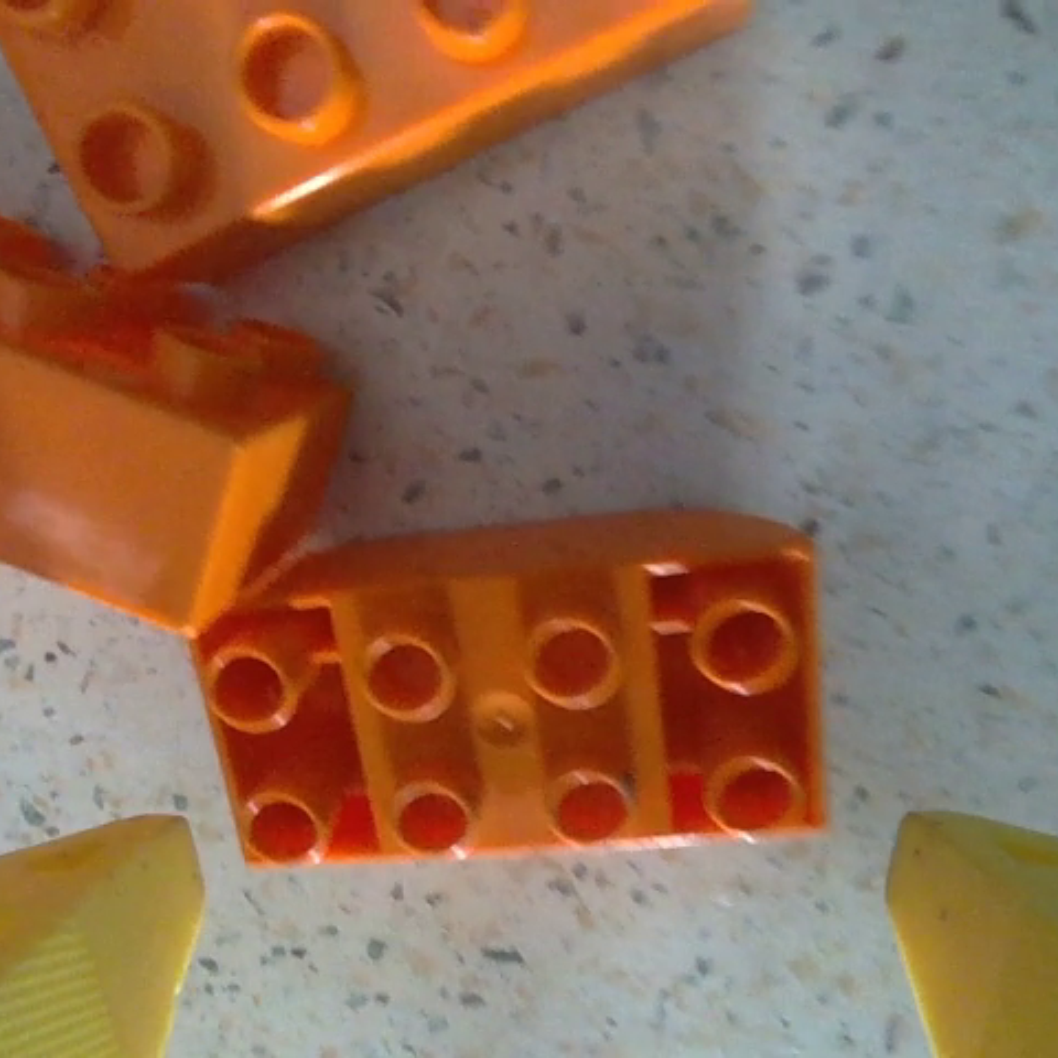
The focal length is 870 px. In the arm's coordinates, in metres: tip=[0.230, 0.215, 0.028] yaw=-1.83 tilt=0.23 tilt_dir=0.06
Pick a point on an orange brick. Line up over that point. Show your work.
Orange brick: at (516, 697)
Where the gripper would land: (542, 858)
Offset right in the picture ≈ -0.002 m
Offset up in the picture ≈ 0.019 m
Picture right, in the arm's axes = (cos(yaw), sin(yaw)) = (cos(-1.83), sin(-1.83)) = (-0.256, -0.967)
Picture up, in the arm's axes = (-sin(yaw), cos(yaw)) = (0.967, -0.256)
Move = offset right × picture right + offset up × picture up = -0.002 × (-0.256, -0.967) + 0.019 × (0.967, -0.256) = (0.019, -0.003) m
Goal = tip + move = (0.230, 0.215) + (0.019, -0.003) = (0.249, 0.212) m
Length of the move = √(0.019² + (-0.003)²) = 0.019 m
Lined up to begin with (within 0.02 m)? 0.019 < 0.02, so yes
